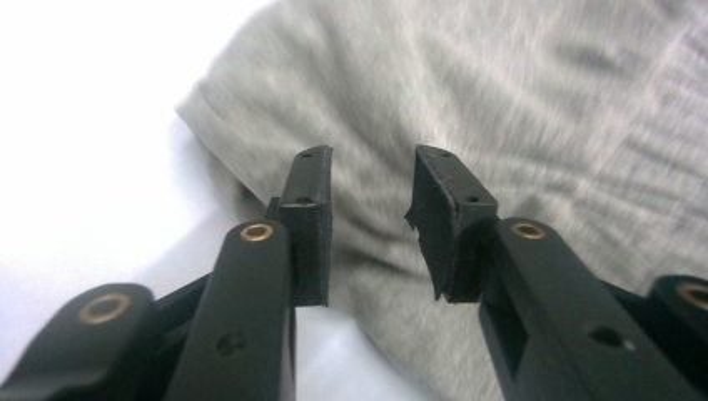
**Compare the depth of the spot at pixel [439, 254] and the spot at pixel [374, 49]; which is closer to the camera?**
the spot at pixel [439, 254]

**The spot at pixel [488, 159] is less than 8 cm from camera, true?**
no

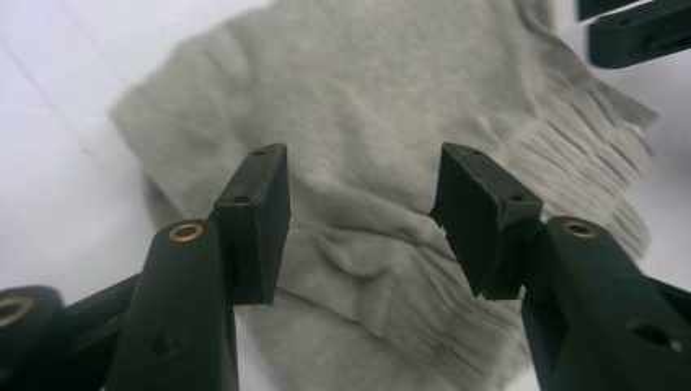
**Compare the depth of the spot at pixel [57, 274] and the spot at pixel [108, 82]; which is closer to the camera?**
the spot at pixel [57, 274]

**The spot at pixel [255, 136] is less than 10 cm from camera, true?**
no

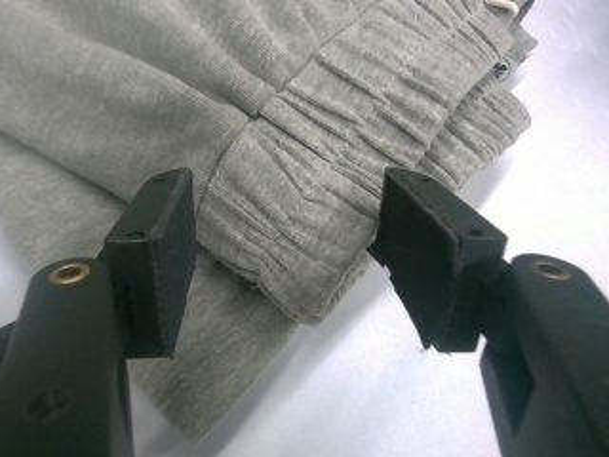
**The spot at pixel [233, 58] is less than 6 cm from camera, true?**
no

